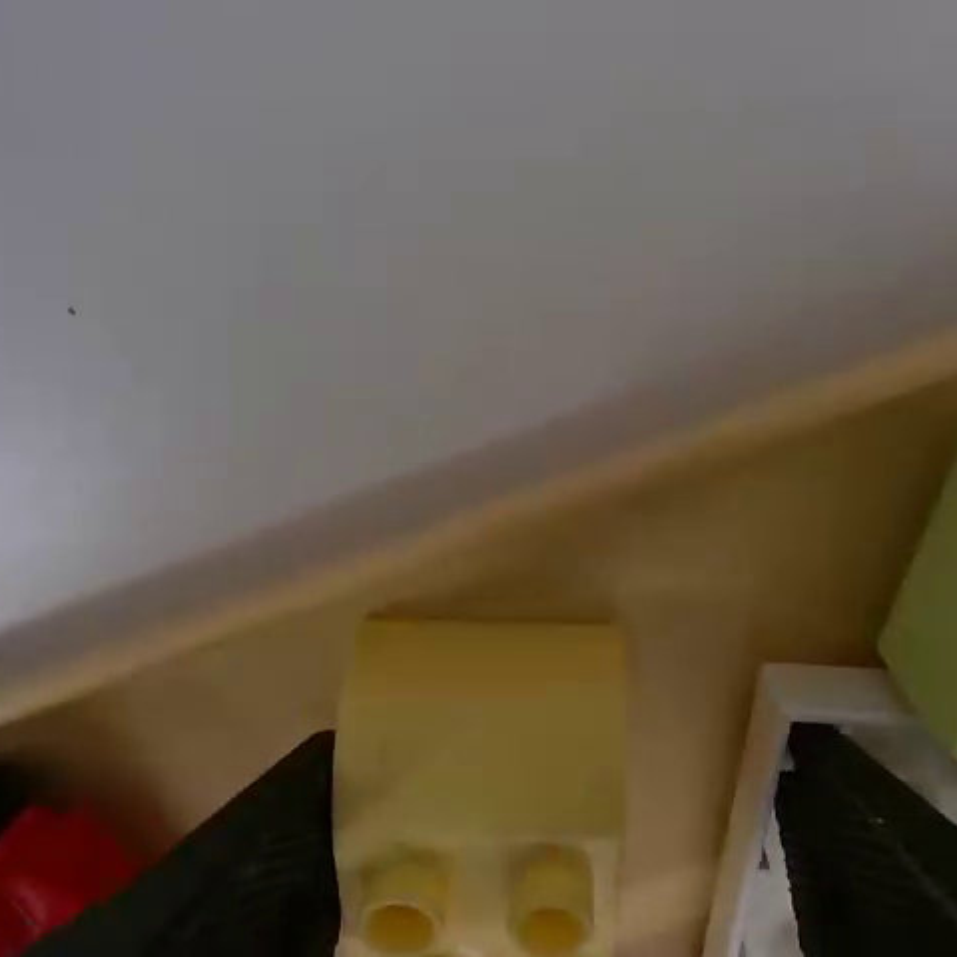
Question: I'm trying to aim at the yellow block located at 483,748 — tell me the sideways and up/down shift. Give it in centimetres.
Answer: The offset is 0.8 centimeters to the left and 1.8 centimeters up.

